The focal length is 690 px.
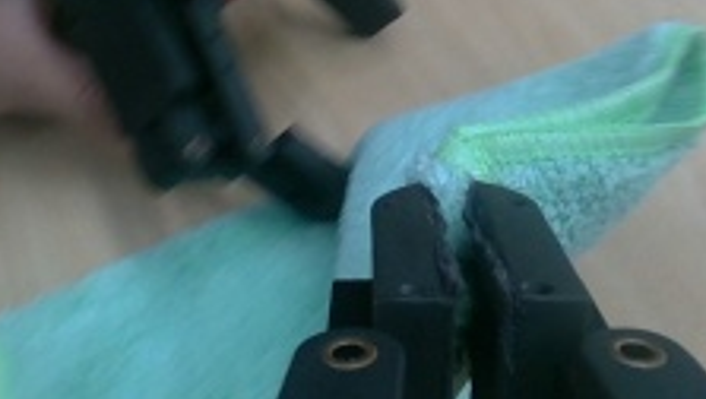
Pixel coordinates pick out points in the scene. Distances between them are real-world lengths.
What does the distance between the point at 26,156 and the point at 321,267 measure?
11.8cm

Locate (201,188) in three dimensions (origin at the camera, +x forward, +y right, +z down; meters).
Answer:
(0.245, -0.053, -0.004)

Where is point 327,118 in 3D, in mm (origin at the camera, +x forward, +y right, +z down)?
(264, -9, -31)

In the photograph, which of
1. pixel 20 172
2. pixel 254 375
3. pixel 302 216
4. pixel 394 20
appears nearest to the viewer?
pixel 254 375

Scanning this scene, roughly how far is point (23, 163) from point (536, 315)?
0.748 ft

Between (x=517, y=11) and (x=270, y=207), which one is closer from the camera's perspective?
(x=270, y=207)

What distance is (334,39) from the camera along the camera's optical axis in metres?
0.29

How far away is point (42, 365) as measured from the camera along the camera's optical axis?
0.21 m

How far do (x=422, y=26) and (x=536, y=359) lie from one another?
239mm

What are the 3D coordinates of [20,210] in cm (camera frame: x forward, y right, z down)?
(24.1, -11.3, 0.4)

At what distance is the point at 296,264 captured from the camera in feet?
0.74

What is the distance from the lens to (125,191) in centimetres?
24.5

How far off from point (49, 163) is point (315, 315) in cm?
11.6

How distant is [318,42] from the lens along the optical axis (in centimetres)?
29.0

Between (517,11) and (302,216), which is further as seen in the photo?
(517,11)

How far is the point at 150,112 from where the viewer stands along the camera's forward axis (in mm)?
192

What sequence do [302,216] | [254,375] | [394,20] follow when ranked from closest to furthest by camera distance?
[254,375] < [302,216] < [394,20]

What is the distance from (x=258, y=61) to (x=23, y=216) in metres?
0.11

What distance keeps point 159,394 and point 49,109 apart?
97mm

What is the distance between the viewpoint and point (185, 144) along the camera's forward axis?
0.632 feet

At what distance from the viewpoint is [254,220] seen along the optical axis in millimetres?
235

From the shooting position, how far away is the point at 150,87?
0.19 metres

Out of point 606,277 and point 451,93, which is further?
point 451,93
